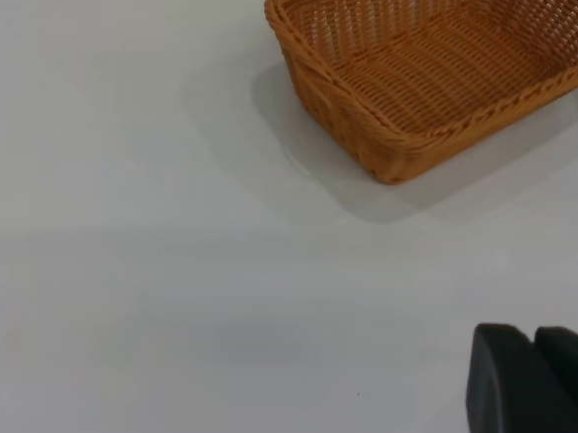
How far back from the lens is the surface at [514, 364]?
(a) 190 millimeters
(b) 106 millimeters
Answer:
(b)
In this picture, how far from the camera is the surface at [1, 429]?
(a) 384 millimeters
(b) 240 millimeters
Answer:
(a)
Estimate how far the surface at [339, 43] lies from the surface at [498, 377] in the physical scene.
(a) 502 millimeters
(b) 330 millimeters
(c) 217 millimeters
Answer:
(a)
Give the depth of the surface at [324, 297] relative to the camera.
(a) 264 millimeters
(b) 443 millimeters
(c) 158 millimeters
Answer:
(b)
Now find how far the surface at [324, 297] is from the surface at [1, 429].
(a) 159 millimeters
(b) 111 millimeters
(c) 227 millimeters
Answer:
(c)
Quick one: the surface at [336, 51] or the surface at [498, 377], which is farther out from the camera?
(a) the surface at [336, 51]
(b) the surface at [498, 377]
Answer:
(a)
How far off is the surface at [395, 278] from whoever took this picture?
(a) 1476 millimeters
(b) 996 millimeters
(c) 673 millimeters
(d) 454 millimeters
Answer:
(d)
